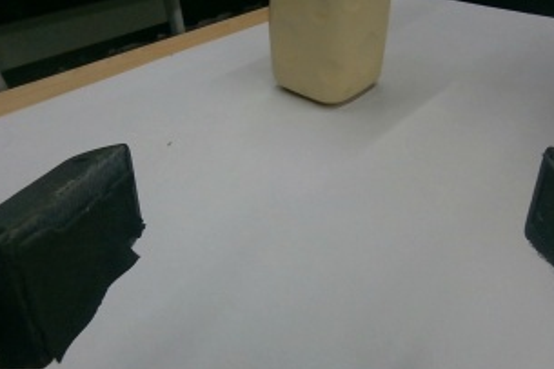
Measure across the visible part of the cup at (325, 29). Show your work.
Physical span ≈ 9.7 cm
Edges: (269, 29), (385, 29)
Span in pixels = 385 − 269 = 116 px
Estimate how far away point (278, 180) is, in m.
0.266
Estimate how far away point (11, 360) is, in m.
0.060
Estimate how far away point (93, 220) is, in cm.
7.0
